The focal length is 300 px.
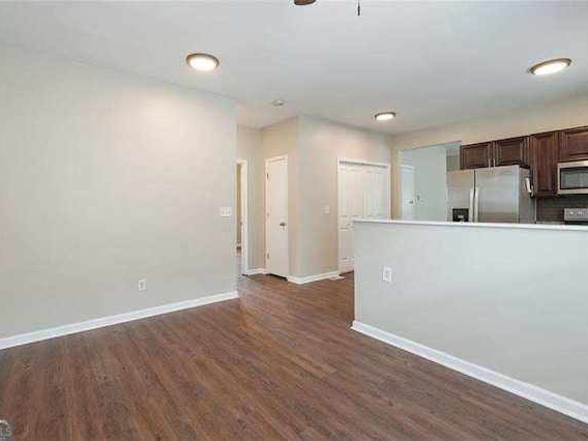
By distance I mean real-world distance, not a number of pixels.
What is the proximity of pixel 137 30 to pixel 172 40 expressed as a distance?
0.29 m

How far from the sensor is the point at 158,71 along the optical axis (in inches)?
126

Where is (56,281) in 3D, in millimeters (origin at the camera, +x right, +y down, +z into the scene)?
(-2337, 595, 2803)

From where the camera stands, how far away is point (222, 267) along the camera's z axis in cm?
399

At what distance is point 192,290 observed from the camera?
3.71 m

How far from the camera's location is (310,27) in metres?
2.49

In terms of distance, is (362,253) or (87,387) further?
(362,253)

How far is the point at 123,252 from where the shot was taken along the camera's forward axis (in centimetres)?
320

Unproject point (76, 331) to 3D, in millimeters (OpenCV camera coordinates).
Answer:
(-2199, 1121, 2884)

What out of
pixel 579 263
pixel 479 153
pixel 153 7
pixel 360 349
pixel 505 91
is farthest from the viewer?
pixel 479 153

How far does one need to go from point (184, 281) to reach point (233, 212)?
1102 millimetres

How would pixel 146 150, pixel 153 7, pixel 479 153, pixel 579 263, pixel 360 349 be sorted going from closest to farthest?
1. pixel 579 263
2. pixel 153 7
3. pixel 360 349
4. pixel 146 150
5. pixel 479 153

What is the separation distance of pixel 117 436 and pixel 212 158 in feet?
10.00

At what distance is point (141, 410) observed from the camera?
1.81 meters

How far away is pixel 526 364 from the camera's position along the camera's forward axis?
2.06 m

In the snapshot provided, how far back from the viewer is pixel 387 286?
2841 millimetres

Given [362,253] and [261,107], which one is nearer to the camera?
[362,253]

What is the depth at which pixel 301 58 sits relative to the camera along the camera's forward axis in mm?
3006

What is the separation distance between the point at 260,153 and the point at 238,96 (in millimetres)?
1706

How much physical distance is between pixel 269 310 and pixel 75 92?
10.3 feet

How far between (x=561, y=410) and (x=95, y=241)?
3.99 meters

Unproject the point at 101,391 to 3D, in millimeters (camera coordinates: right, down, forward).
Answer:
(-1321, 1176, 1974)

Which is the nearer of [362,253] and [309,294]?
[362,253]
